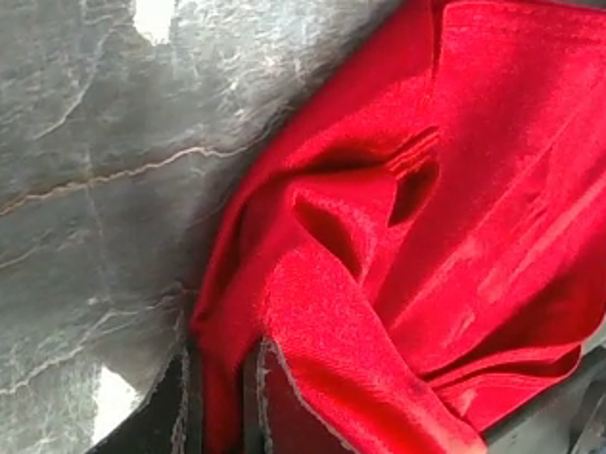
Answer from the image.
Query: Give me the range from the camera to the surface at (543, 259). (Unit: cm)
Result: 28.0 cm.
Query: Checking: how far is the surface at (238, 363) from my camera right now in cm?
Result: 12.8 cm.
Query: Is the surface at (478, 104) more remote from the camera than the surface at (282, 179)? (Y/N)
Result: Y.
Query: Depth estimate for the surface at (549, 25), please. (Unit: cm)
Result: 20.5 cm.
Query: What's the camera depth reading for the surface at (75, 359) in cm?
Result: 14.1 cm.
